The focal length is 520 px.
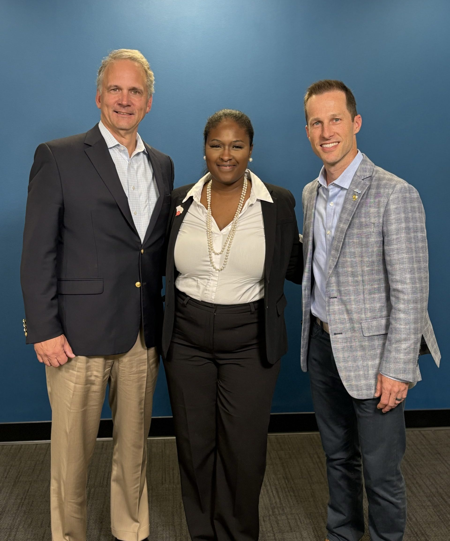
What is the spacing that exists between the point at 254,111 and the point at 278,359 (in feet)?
5.11

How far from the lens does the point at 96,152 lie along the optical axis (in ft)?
6.63

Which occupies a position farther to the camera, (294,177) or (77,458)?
(294,177)

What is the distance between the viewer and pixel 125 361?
214 centimetres

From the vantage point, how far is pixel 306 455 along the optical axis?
306cm

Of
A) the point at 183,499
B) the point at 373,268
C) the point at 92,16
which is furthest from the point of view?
the point at 92,16

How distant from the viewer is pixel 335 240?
1881 millimetres

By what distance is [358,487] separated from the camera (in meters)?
2.20

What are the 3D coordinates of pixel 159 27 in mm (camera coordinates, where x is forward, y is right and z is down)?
(2873, -363, -1339)

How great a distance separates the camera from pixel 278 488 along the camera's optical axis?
8.98 ft

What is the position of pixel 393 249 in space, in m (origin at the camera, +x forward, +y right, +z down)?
(1.77, 0.57, -0.07)

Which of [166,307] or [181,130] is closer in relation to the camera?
[166,307]

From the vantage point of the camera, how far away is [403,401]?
6.36ft

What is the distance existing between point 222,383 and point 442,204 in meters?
1.94

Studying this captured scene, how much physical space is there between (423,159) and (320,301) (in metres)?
1.59

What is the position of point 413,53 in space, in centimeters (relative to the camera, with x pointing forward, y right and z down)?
(301, 109, -125)

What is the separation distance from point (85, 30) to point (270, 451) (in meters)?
2.62

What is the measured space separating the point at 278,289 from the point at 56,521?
1.29m

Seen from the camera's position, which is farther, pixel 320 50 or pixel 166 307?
pixel 320 50

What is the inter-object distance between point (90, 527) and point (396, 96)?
282cm

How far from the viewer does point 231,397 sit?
6.77ft

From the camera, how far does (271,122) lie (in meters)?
3.04

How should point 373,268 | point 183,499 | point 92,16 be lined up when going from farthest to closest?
point 92,16 → point 183,499 → point 373,268
